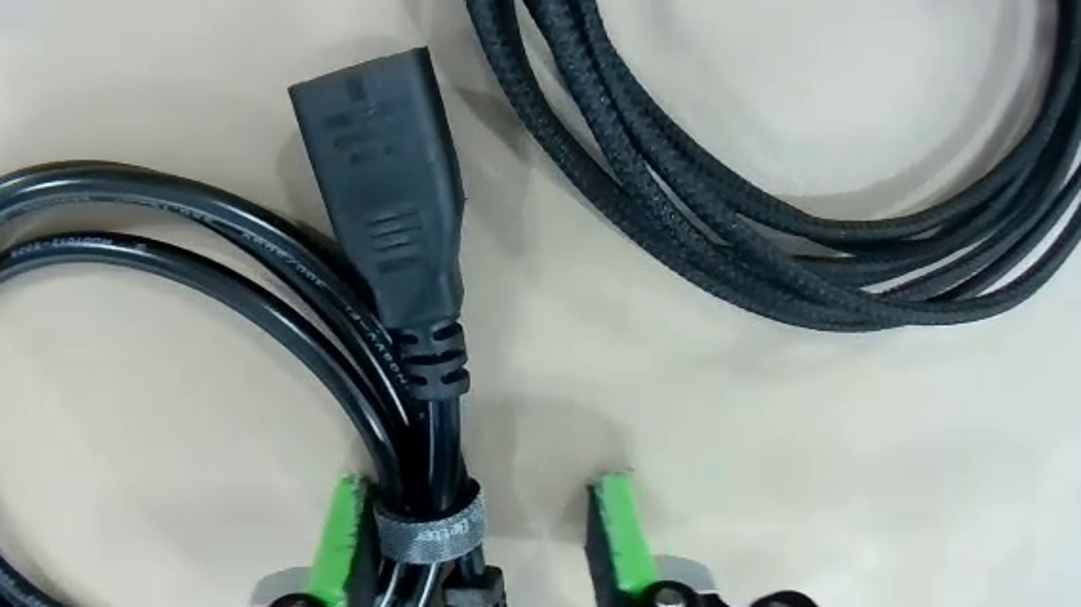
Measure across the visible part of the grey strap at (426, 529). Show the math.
Actual size ≈ 2.2 cm
Endpoints: (378, 539), (483, 518)
Size in the image = sqrt((483 - 378)^2 + (539 - 518)^2) = 107 px
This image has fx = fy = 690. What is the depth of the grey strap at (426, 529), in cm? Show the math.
Distance = focal length * actual size / size in the image = 690 * 2.2 / 107 = 14.2 cm
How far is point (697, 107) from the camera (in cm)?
12.0
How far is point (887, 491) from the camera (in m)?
0.154
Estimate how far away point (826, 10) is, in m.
0.113
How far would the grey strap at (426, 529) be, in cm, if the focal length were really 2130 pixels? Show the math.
Distance = focal length * actual size / size in the image = 2130 * 2.2 / 107 = 43.8 cm
